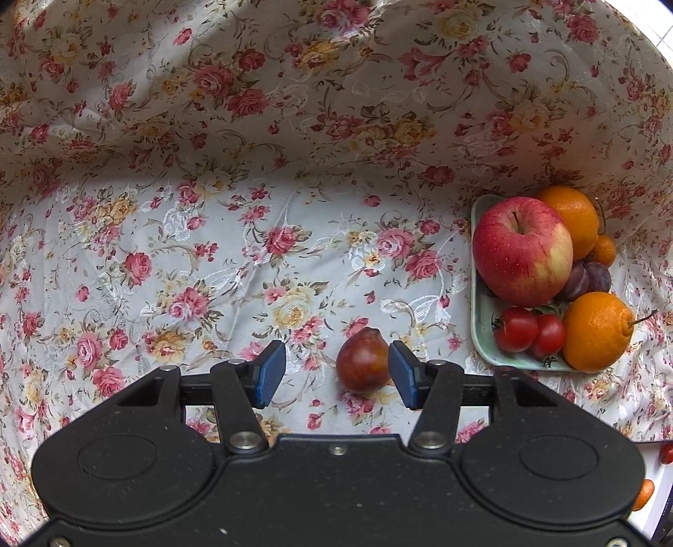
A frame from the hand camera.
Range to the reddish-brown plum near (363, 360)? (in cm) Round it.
18 centimeters
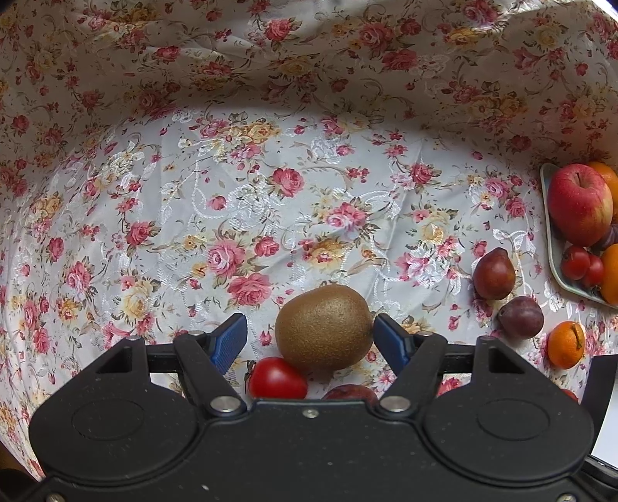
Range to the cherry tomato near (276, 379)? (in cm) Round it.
15 centimeters
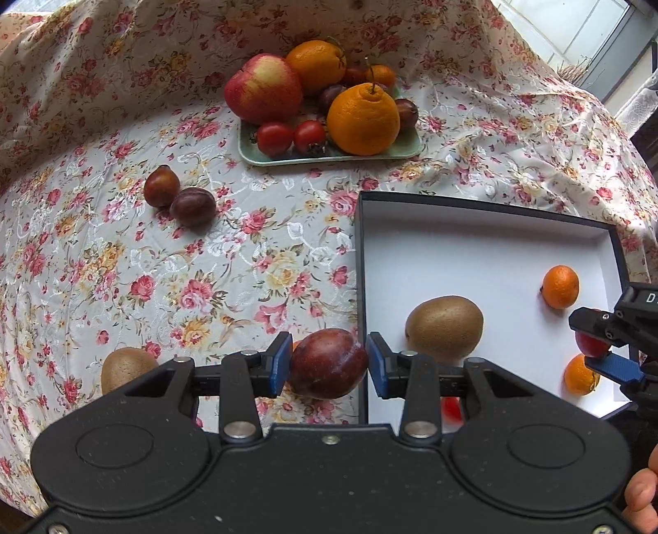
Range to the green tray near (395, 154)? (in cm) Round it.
29 centimeters
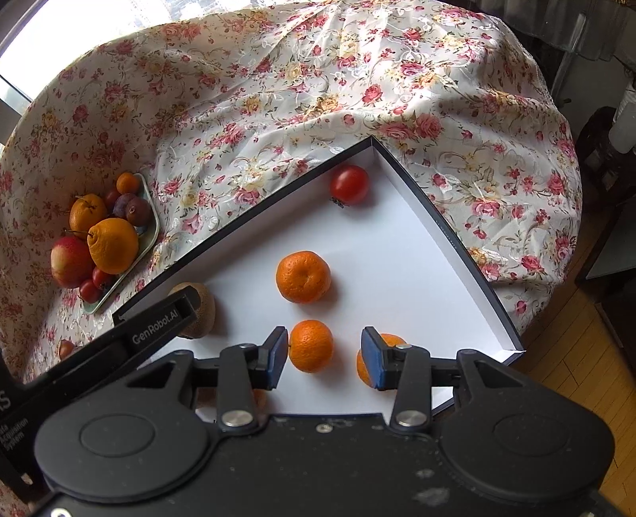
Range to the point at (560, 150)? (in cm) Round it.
25 centimeters
